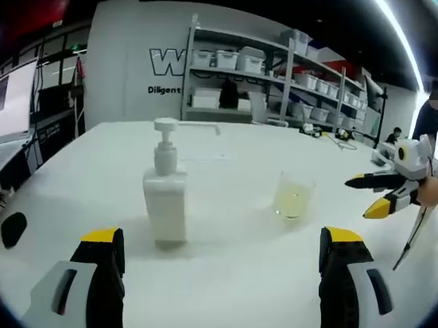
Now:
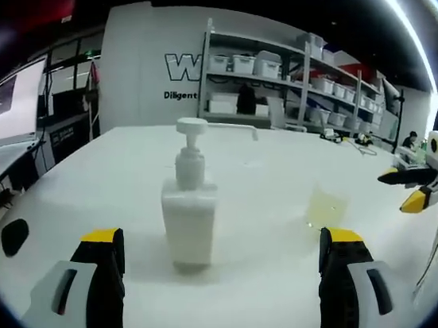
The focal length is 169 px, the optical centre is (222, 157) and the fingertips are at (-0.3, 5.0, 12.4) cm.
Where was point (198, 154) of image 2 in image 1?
[171, 147]
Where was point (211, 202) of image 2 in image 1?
[182, 185]
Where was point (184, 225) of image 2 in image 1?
[163, 207]
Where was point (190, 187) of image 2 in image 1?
[165, 173]
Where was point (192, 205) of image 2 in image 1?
[167, 188]
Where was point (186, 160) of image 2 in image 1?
[162, 152]
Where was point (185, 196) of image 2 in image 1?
[162, 181]
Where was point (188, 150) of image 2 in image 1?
[164, 144]
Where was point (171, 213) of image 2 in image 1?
[151, 195]
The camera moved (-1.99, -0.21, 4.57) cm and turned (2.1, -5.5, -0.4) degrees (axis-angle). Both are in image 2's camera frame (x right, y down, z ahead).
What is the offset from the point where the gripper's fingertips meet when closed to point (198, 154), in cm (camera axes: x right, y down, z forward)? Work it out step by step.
In image 1: (171, 147)
Lens distortion: too large to triangulate
Depth ≈ 16.5 cm
Right of the camera = (x − centre x) × depth ÷ focal length = (198 − 222) × 16.5 ÷ 169 = -2.3 cm
Down from the camera = (y − centre y) × depth ÷ focal length = (154 − 157) × 16.5 ÷ 169 = -0.3 cm
From the fingertips = (right, down, depth) − fingertips = (-2.3, -0.3, 16.5) − (-0.3, 5.0, 12.4) = (-2.0, -5.3, 4.1) cm
Would closing now pinch that exact spot? no
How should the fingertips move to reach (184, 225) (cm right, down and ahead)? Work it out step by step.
In image 1: (163, 207)
Lens distortion: too large to triangulate
Depth ≈ 16.4 cm
Right of the camera ≈ -3.9 cm
Down from the camera ≈ 7.1 cm
From the fingertips = (right, down, depth) − fingertips = (-3.9, 7.1, 16.4) − (-0.3, 5.0, 12.4) = (-3.6, 2.1, 4.0) cm
Would closing now pinch that exact spot? no
